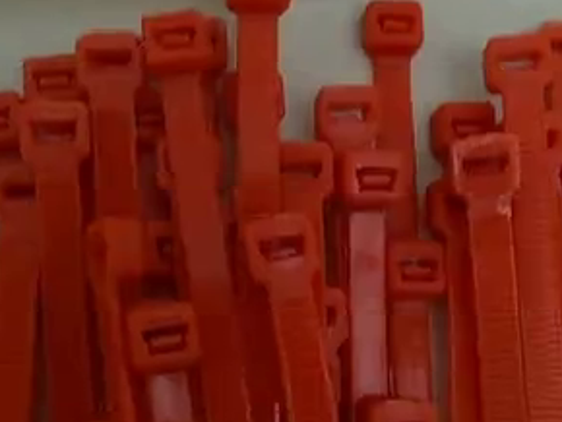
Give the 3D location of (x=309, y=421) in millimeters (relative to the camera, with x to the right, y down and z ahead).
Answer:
(4, 28, 99)

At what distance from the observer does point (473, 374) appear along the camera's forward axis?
0.352 ft

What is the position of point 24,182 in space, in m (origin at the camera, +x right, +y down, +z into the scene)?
(-0.036, -0.004, 0.106)

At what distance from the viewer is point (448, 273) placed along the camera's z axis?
0.363 ft

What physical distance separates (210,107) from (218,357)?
0.036 meters

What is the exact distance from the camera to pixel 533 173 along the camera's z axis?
0.114 m

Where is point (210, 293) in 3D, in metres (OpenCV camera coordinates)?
(-0.010, 0.011, 0.102)

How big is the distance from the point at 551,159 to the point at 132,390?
70 mm

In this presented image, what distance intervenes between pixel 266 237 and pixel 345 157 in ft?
0.059

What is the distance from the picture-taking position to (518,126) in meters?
0.115

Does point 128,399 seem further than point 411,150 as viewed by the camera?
No

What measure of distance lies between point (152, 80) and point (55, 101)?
0.048 ft

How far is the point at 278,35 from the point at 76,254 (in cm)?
4.3

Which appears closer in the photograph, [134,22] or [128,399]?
[128,399]

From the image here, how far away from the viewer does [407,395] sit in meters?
0.106

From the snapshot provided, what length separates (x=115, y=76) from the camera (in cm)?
10.9

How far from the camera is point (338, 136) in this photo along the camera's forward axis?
113mm

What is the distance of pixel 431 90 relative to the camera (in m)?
0.123

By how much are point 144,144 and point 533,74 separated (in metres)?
0.059

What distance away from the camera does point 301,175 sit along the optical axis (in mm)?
109
